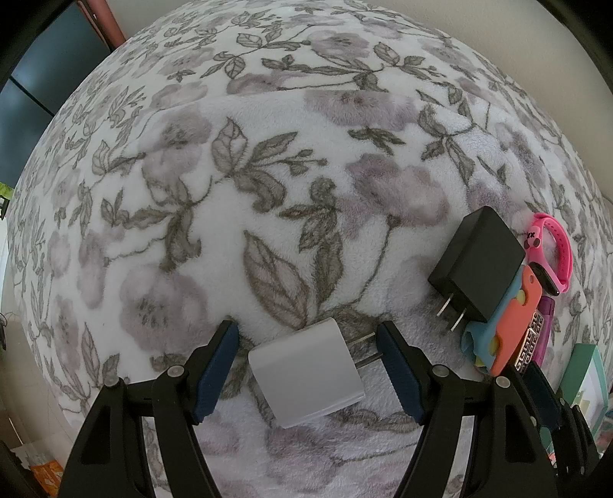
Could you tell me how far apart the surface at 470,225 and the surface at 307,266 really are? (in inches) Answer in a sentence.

The distance from the surface at 470,225 to the surface at 307,266 is 3.7 inches.

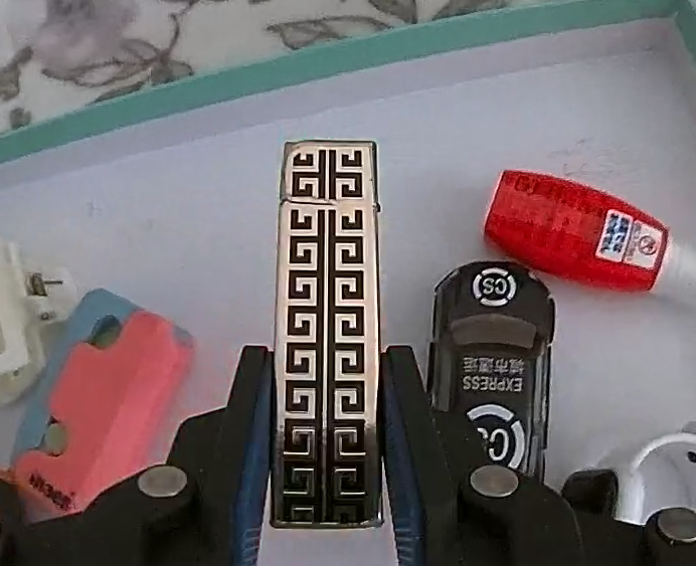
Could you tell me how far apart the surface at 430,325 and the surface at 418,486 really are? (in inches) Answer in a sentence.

The distance from the surface at 430,325 to the surface at 418,486 is 4.0 inches.

